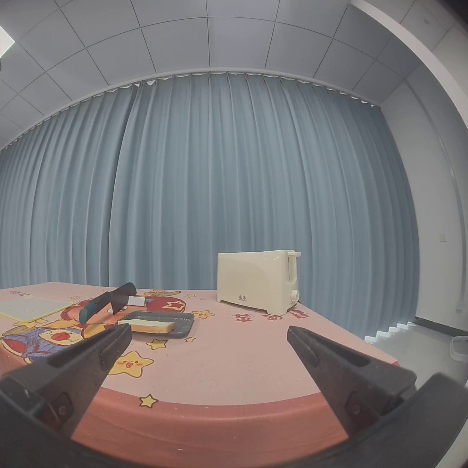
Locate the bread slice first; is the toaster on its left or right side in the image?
Right

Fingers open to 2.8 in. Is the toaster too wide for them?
Yep

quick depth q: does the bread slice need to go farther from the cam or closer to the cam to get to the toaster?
Farther

